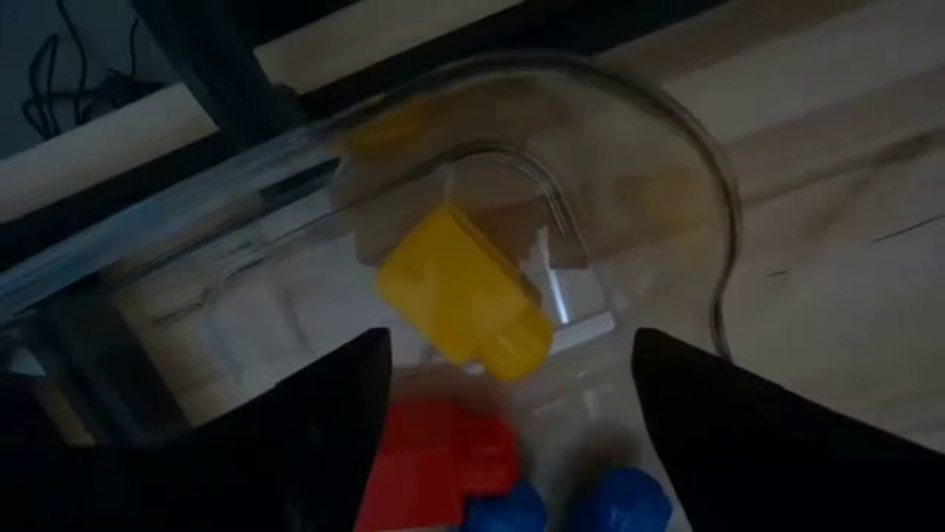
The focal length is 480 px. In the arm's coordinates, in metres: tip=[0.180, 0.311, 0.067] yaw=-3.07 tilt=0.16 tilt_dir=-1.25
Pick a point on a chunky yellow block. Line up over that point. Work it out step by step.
Chunky yellow block: pixel (462, 288)
Going straight down, the gripper lands at: (515, 315)
Offset right in the image ≈ -0.015 m
Offset up in the image ≈ 0.008 m
Image right, in the arm's axes = (cos(yaw), sin(yaw)) = (cos(-3.07), sin(-3.07)) = (-0.997, -0.072)
Image up, in the arm's axes = (-sin(yaw), cos(yaw)) = (0.072, -0.997)
Move = offset right × image right + offset up × image up = -0.015 × (-0.997, -0.072) + 0.008 × (0.072, -0.997) = (0.016, -0.007) m
Goal = tip + move = (0.180, 0.311) + (0.016, -0.007) = (0.196, 0.304) m
Length of the move = √(0.016² + (-0.007)²) = 0.017 m
Lined up before moving (within 0.02 m)? 0.017 < 0.02, so yes
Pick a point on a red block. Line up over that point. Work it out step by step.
Red block: pixel (436, 458)
Going straight down, the gripper lands at: (515, 315)
Offset right in the image ≈ -0.025 m
Offset up in the image ≈ -0.050 m
Image right, in the arm's axes = (cos(yaw), sin(yaw)) = (cos(-3.07), sin(-3.07)) = (-0.997, -0.072)
Image up, in the arm's axes = (-sin(yaw), cos(yaw)) = (0.072, -0.997)
Move = offset right × image right + offset up × image up = -0.025 × (-0.997, -0.072) + (-0.050) × (0.072, -0.997) = (0.021, 0.052) m
Goal = tip + move = (0.180, 0.311) + (0.021, 0.052) = (0.201, 0.363) m
Length of the move = √(0.021² + 0.052²) = 0.056 m
Lined up before moving (within 0.02 m)? 0.056 ≥ 0.02, so no
